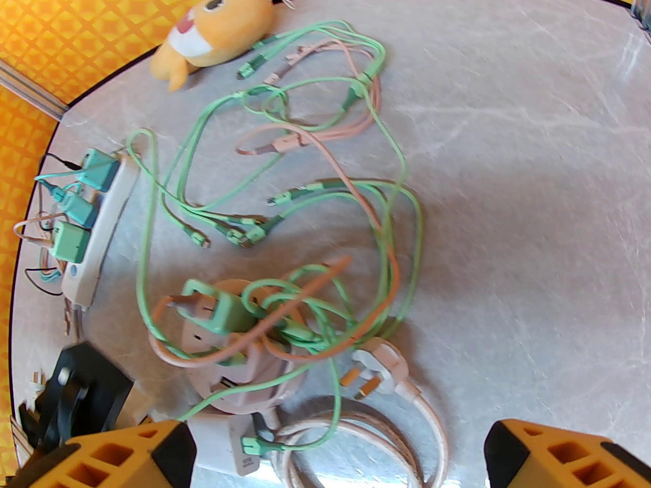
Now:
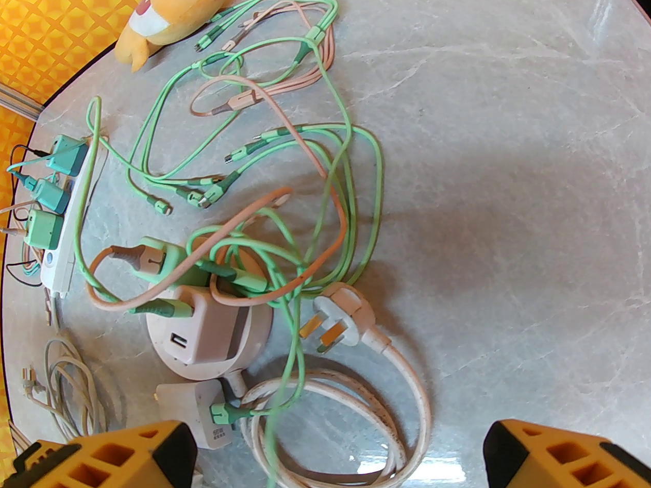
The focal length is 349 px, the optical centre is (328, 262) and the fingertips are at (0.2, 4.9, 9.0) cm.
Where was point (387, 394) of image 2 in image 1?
[410, 435]
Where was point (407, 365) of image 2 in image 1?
[433, 413]
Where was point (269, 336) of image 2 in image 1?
[304, 378]
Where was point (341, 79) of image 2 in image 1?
[386, 132]
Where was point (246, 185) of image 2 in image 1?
[288, 230]
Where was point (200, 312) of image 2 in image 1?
[253, 362]
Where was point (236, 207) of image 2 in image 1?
[278, 251]
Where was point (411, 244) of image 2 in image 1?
[444, 304]
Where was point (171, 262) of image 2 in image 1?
[225, 310]
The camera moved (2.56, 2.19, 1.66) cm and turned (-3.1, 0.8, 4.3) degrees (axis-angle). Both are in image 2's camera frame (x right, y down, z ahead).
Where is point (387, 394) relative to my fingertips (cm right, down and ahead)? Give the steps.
Match in image 1: (410, 435)
Lens distortion: too large to triangulate
Depth ≈ 20.4 cm
Right of the camera ≈ 3.7 cm
Down from the camera ≈ 8.3 cm
Offset = (right, down, depth) - fingertips = (3.7, 8.3, 20.4) - (0.2, 4.9, 9.0) = (3.5, 3.4, 11.4) cm
Between the fingers? no
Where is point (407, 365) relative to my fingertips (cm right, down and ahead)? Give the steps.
Match in image 1: (433, 413)
Lens distortion: too large to triangulate
Depth ≈ 18.9 cm
Right of the camera ≈ 4.5 cm
Down from the camera ≈ 5.9 cm
Offset = (right, down, depth) - fingertips = (4.5, 5.9, 18.9) - (0.2, 4.9, 9.0) = (4.3, 1.0, 9.9) cm
Between the fingers? no
